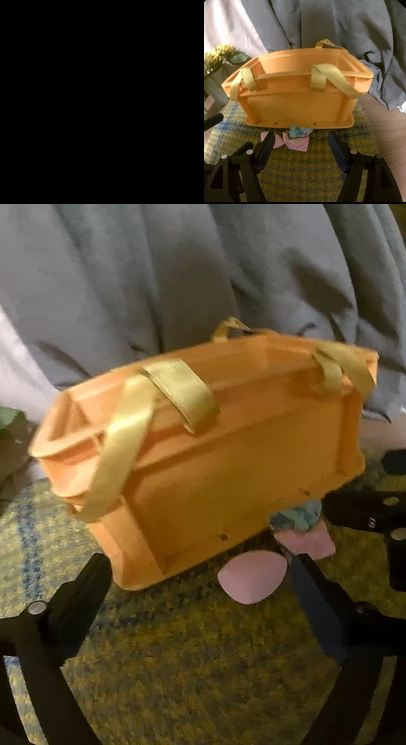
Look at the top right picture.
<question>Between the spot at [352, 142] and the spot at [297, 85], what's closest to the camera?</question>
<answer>The spot at [297, 85].</answer>
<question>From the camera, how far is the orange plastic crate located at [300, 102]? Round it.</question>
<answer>Around 18 cm.</answer>
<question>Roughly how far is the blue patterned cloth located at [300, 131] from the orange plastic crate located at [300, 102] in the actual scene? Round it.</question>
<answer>Around 6 cm.</answer>
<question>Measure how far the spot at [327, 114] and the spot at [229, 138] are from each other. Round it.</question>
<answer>Around 28 cm.</answer>
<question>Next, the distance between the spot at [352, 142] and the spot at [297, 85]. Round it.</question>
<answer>Around 17 cm.</answer>
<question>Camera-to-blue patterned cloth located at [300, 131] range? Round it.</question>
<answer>Around 18 cm.</answer>
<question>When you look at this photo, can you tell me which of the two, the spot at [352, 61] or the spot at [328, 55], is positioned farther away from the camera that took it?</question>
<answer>The spot at [328, 55].</answer>
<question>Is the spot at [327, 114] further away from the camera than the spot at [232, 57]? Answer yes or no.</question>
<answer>No.</answer>
